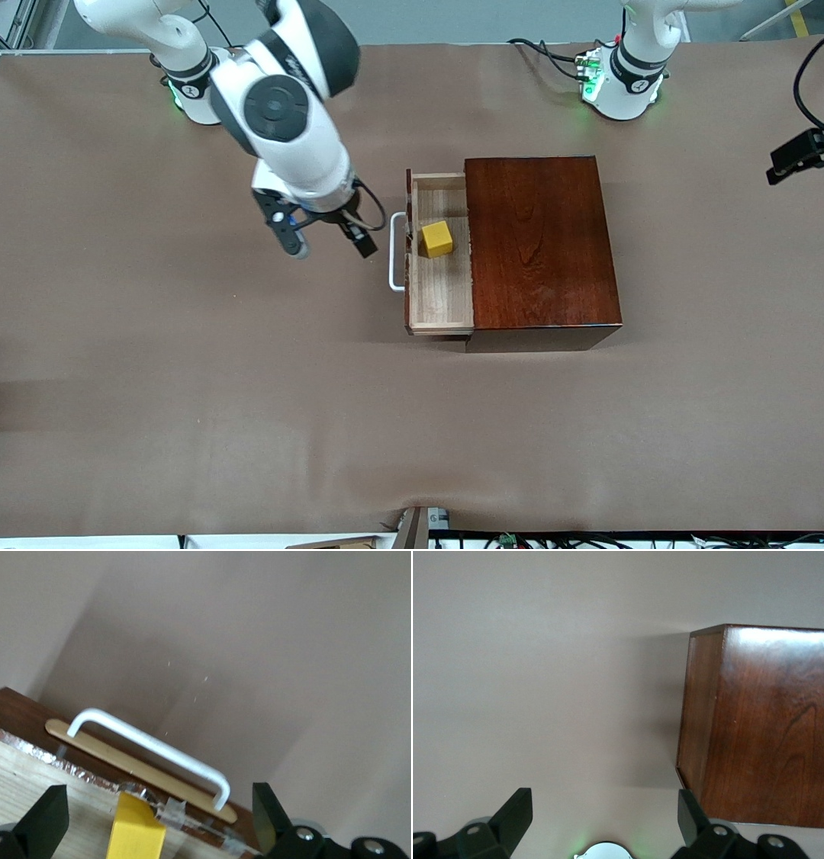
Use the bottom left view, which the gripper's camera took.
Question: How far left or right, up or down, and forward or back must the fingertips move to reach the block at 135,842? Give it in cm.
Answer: left: 3.0, down: 11.0, forward: 11.2

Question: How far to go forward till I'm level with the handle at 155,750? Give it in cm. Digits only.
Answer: 12.6

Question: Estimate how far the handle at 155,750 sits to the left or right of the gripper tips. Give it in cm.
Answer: left: 1.2

